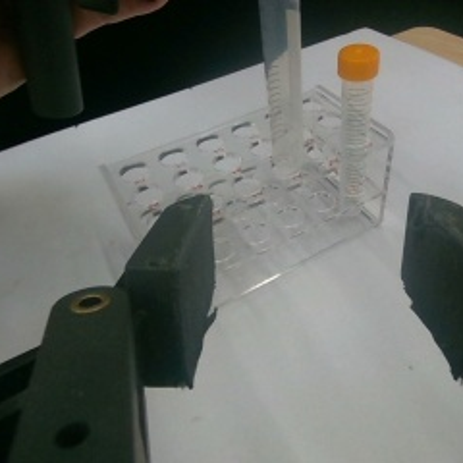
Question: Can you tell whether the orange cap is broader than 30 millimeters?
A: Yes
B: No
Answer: B

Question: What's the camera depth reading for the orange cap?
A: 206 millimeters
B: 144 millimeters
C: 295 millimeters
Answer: A

